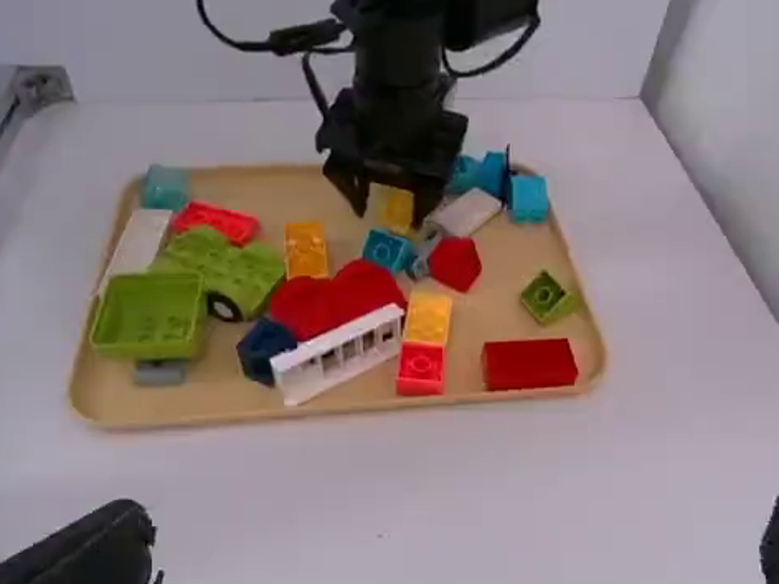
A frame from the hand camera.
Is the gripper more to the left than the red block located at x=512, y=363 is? Yes.
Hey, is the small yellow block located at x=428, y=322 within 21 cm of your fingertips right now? No.
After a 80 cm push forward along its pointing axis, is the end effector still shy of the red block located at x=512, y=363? No.
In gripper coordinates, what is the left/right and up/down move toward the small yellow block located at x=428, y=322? 2.4 cm left, 15.3 cm down.
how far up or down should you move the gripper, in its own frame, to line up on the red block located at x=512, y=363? 17.3 cm down.
